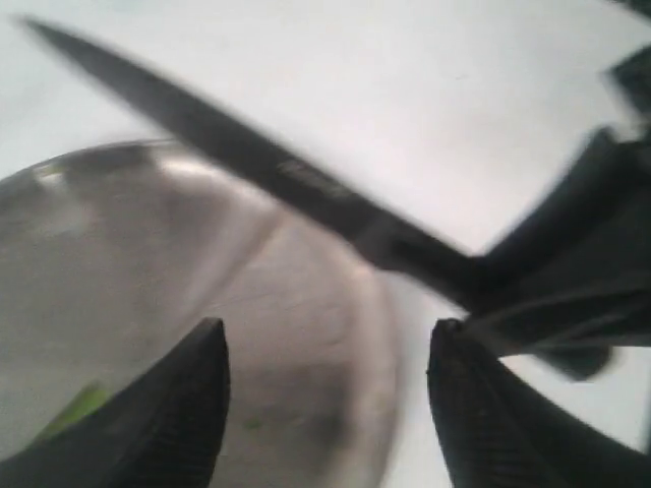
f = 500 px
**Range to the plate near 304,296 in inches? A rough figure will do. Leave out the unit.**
11

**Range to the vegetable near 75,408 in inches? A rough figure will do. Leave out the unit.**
9

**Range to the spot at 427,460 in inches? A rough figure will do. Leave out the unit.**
10

